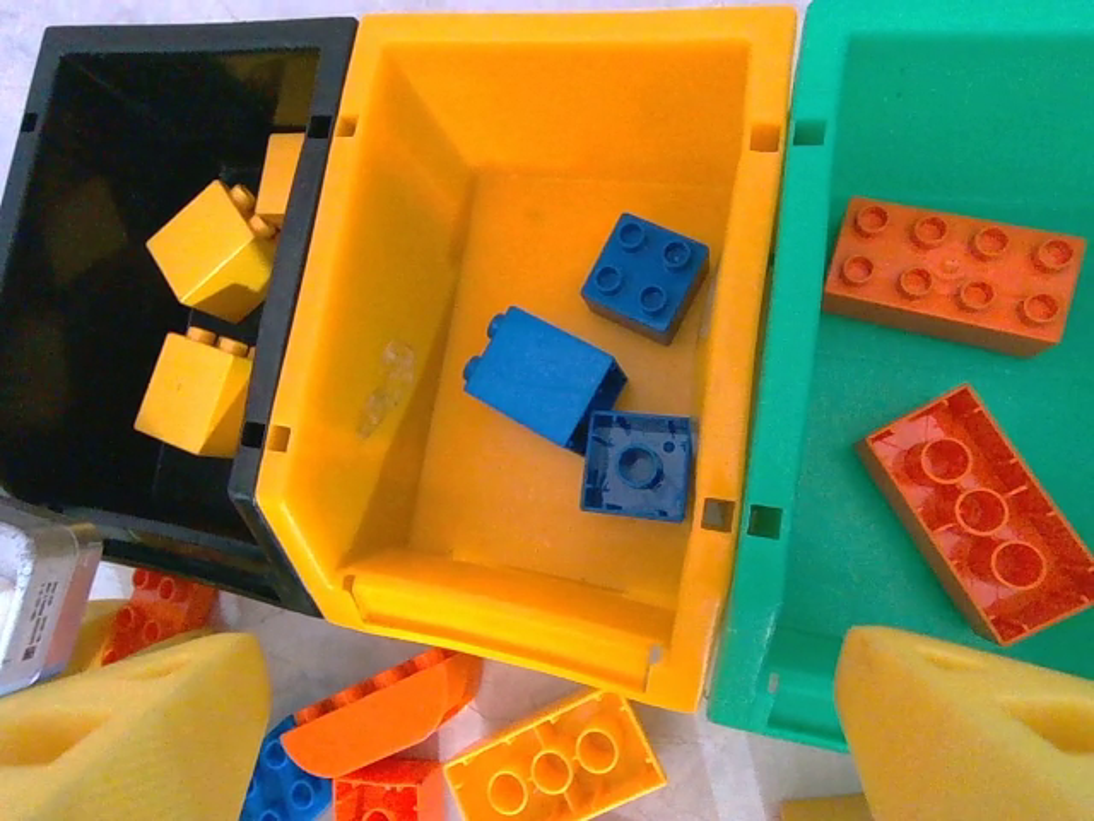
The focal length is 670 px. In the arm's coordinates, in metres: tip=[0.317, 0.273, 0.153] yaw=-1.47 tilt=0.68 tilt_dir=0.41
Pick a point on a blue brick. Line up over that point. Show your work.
Blue brick: pixel (537, 375)
Going straight down, the gripper lands at: (642, 597)
Offset right in the picture: about -0.027 m
Offset up in the picture: about 0.067 m
Picture right, in the arm's axes = (cos(yaw), sin(yaw)) = (cos(-1.47), sin(-1.47)) = (0.101, -0.995)
Picture up, in the arm's axes = (-sin(yaw), cos(yaw)) = (0.995, 0.101)
Move = offset right * picture right + offset up * picture up = -0.027 * (0.101, -0.995) + 0.067 * (0.995, 0.101) = (0.064, 0.034) m
Target = tip + move = (0.317, 0.273) + (0.064, 0.034) = (0.381, 0.307) m
Distance to move = sqrt(0.064^2 + 0.034^2) = 0.072 m
Already lined up (within 0.02 m)? 0.072 >= 0.02, so no
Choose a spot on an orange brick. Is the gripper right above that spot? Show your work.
Orange brick: pixel (982, 283)
Going straight down, the gripper lands at: (642, 597)
Offset right in the picture: about 0.101 m
Offset up in the picture: about 0.087 m
Picture right, in the arm's axes = (cos(yaw), sin(yaw)) = (cos(-1.47), sin(-1.47)) = (0.101, -0.995)
Picture up, in the arm's axes = (-sin(yaw), cos(yaw)) = (0.995, 0.101)
Move = offset right * picture right + offset up * picture up = 0.101 * (0.101, -0.995) + 0.087 * (0.995, 0.101) = (0.097, -0.092) m
Target = tip + move = (0.317, 0.273) + (0.097, -0.092) = (0.414, 0.181) m
Distance to move = sqrt(0.097^2 + (-0.092)^2) = 0.134 m
Lined up (within 0.02 m)? 0.134 >= 0.02, so no
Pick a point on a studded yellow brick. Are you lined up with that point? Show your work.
Studded yellow brick: pixel (214, 252)
Going straight down, the gripper lands at: (642, 597)
Offset right in the picture: about -0.150 m
Offset up in the picture: about 0.124 m
Picture right, in the arm's axes = (cos(yaw), sin(yaw)) = (cos(-1.47), sin(-1.47)) = (0.101, -0.995)
Picture up, in the arm's axes = (-sin(yaw), cos(yaw)) = (0.995, 0.101)
Move = offset right * picture right + offset up * picture up = -0.150 * (0.101, -0.995) + 0.124 * (0.995, 0.101) = (0.108, 0.162) m
Target = tip + move = (0.317, 0.273) + (0.108, 0.162) = (0.425, 0.435) m
Distance to move = sqrt(0.108^2 + 0.162^2) = 0.195 m
Lined up (within 0.02 m)? 0.195 >= 0.02, so no
